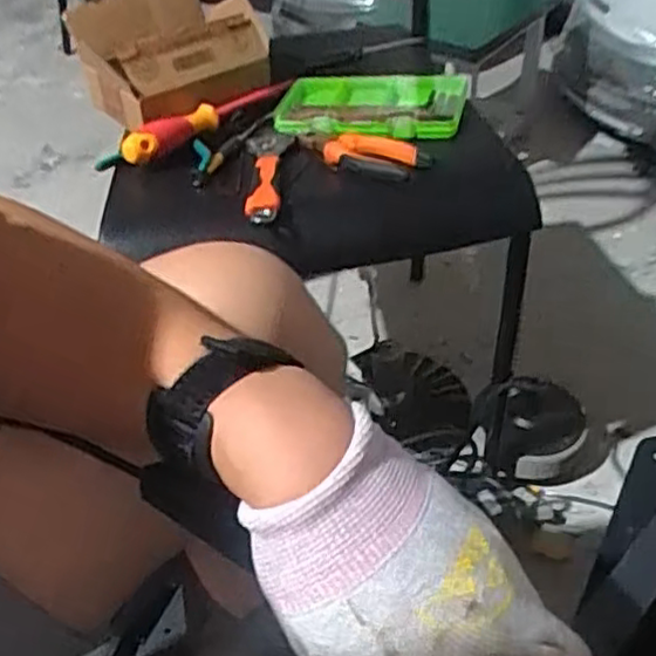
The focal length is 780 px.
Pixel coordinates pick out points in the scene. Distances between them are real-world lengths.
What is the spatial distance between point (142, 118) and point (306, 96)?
175mm

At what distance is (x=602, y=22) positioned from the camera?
5.344 ft

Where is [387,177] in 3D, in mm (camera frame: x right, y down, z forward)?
(55, -140, 732)

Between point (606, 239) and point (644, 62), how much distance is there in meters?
0.393

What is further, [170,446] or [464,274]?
[464,274]

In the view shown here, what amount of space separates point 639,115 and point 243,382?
1570mm

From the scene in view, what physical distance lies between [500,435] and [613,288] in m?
0.439

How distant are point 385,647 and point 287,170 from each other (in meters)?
0.536

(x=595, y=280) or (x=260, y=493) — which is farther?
(x=595, y=280)

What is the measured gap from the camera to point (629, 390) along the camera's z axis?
1.183m

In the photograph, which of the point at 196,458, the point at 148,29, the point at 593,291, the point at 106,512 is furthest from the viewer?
the point at 593,291

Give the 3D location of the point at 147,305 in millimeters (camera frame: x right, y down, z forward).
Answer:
(-86, -11, 373)

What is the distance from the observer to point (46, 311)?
1.290 ft

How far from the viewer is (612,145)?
5.351ft

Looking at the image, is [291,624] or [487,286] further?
[487,286]

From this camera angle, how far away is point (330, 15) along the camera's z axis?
1754 mm

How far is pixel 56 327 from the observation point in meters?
0.395

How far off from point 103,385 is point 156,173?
0.412m

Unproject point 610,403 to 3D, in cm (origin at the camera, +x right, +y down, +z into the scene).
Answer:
(43.3, 11.6, 118.8)

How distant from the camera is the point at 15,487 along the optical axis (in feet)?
1.348

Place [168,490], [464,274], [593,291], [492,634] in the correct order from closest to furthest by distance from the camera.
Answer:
[492,634]
[168,490]
[593,291]
[464,274]

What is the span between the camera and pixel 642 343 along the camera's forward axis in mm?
1219

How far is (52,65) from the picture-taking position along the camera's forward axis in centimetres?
209.8
